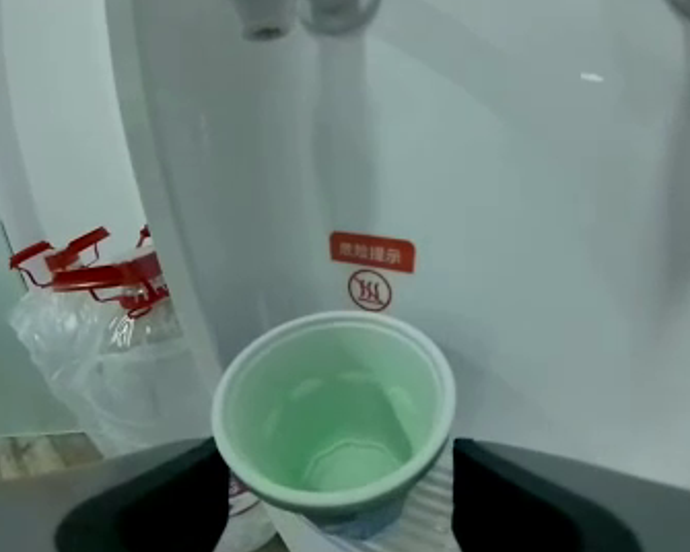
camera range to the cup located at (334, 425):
9.8 cm
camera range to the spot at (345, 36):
8.6 cm
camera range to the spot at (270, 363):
8.6 cm
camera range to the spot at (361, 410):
9.6 cm
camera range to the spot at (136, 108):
10.3 cm
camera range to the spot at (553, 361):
9.8 cm
